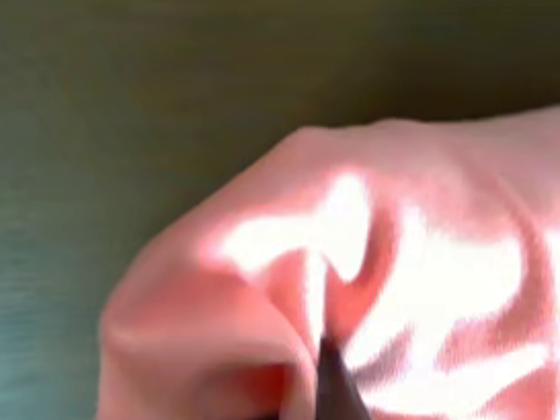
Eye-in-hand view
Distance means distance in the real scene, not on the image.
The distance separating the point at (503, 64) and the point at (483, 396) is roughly 84 mm.
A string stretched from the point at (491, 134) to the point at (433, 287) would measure 40 mm.
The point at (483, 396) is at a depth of 165 mm.
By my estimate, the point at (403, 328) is 156 mm from the camera.
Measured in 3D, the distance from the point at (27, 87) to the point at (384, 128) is 86 mm.
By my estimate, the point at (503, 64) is 169 mm from the camera.
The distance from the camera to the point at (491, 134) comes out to 159 mm.
